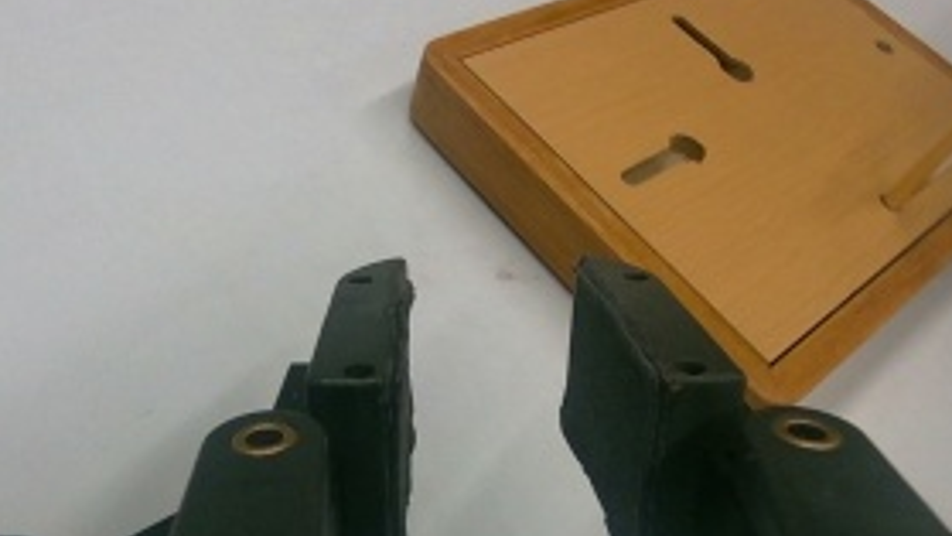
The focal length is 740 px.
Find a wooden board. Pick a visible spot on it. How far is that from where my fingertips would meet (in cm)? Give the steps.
Where the fingertips would meet: pixel (476, 323), depth ≈ 10.8 cm
Wooden board: pixel (557, 93), depth ≈ 19.3 cm
Ahead = object depth - fingertip depth = 19.3 - 10.8 = 8.5 cm
Right of the fingertips ≈ 2.5 cm
Down from the fingertips ≈ -6.4 cm
Total distance = sqrt(ahead^2 + right^2 + down^2) = sqrt(8.5^2 + 2.5^2 + (-6.4)^2) = 10.9 cm
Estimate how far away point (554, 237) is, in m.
0.179
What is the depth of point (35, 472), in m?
0.129
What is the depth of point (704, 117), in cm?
20.2
